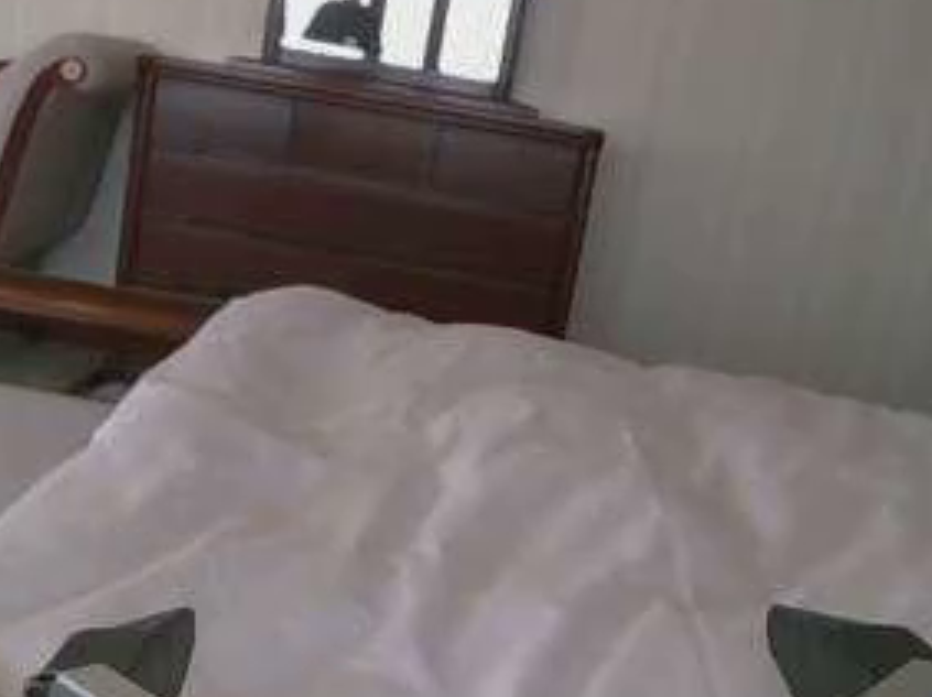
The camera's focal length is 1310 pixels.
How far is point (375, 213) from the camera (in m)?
3.212
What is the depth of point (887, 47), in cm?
352.9
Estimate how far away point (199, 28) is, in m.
3.600
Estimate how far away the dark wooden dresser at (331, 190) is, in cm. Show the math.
True size ≈ 112.2 cm
Edges: (130, 168), (583, 219)
Size in the image = sqrt((583 - 130)^2 + (219 - 168)^2) = 456 px
Distance from the camera = focal length * true size / size in the image = 1310 * 112.2 / 456 = 322.3 cm
